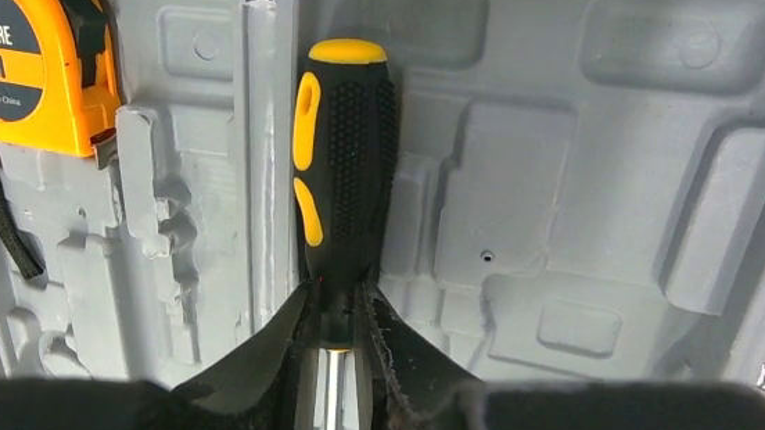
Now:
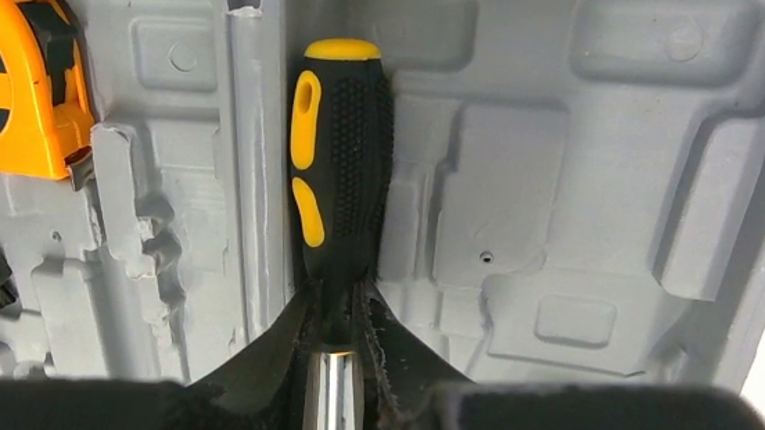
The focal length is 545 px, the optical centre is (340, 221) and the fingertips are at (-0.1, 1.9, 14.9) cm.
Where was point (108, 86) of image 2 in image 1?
[136, 71]
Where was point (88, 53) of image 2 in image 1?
[118, 39]
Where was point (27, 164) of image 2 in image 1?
[56, 141]
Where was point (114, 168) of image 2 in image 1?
[135, 150]
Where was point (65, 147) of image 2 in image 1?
[92, 127]
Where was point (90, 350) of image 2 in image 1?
[107, 324]
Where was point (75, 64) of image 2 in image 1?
[106, 49]
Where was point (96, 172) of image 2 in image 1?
[119, 153]
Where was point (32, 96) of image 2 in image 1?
[63, 77]
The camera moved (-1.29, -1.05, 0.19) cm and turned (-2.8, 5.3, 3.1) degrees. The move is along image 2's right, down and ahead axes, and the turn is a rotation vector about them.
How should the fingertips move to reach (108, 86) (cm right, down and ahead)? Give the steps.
Same point in image 1: (136, 71)
Lens distortion: small
Corrected for the turn = (136, 71) rotated by (2.8, -5.3, -3.1) degrees = (64, 48)
Disparity in x = 64 − 108 = -44 px
Pixels from centre = 64 − 340 = -276 px
Depth = (focal length × move right − pixels from centre × move ahead) / disparity = (545 × (-1.29) − (-276) × 0.19) / (-44) = (-703.05 − (-52.44)) / (-44) = -650.61 / (-44) = 14.8 cm
Right of the camera = (x − centre x) × depth / focal length = (108 − 340) × 14.8 / 545 = -6.3 cm
Down from the camera = (y − centre y) × depth / focal length = (86 − 221) × 14.8 / 545 = -3.7 cm
From the fingertips = (right, down, depth) − fingertips = (-6.3, -3.7, 14.8) − (-0.1, 1.9, 14.9) = (-6.2, -5.6, -0.1) cm
Between the fingers? no
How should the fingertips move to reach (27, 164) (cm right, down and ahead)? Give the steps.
Same point in image 1: (56, 141)
Lens distortion: small
Corrected for the turn = (56, 141) rotated by (2.8, -5.3, -3.1) degrees = (-19, 126)
Disparity in x = -19 − 27 = -46 px
Pixels from centre = -19 − 340 = -359 px
Depth = (focal length × move right − pixels from centre × move ahead) / disparity = (545 × (-1.29) − (-359) × 0.19) / (-46) = (-703.05 − (-68.21)) / (-46) = -634.84 / (-46) = 13.8 cm
Right of the camera = (x − centre x) × depth / focal length = (27 − 340) × 13.8 / 545 = -7.9 cm
Down from the camera = (y − centre y) × depth / focal length = (164 − 221) × 13.8 / 545 = -1.4 cm
From the fingertips = (right, down, depth) − fingertips = (-7.9, -1.4, 13.8) − (-0.1, 1.9, 14.9) = (-7.8, -3.3, -1.1) cm
Between the fingers? no
